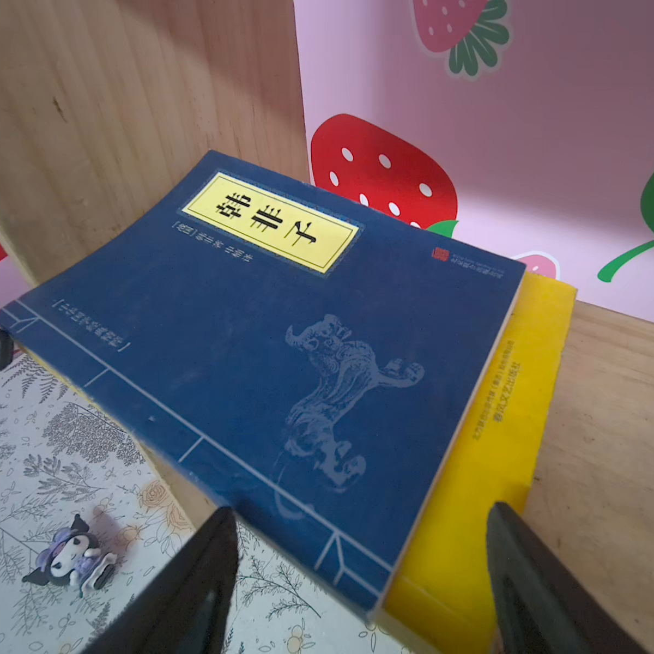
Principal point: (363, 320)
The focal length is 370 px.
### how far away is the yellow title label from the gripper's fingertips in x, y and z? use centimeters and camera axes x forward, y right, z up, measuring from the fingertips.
(7.6, -2.6, 8.7)

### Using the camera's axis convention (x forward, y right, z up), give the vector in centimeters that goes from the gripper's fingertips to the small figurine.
(20.5, -23.7, -13.7)

